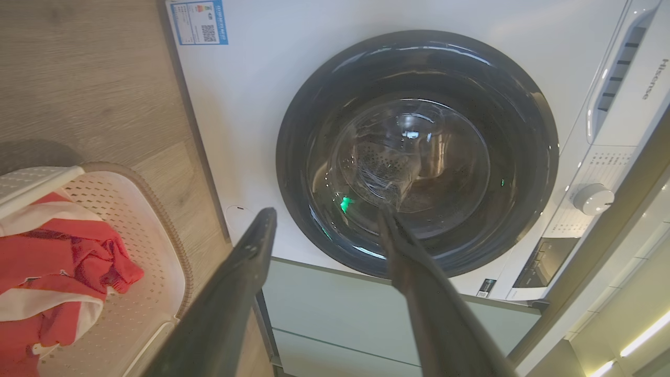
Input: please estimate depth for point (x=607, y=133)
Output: ~37.4 cm
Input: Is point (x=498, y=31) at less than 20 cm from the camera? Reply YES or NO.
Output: NO
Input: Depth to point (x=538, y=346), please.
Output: ~65.0 cm
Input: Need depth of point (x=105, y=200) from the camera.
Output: ~35.1 cm
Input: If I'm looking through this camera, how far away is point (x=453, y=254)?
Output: ~51.6 cm
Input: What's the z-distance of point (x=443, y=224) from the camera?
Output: ~51.8 cm
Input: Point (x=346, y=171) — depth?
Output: ~52.4 cm
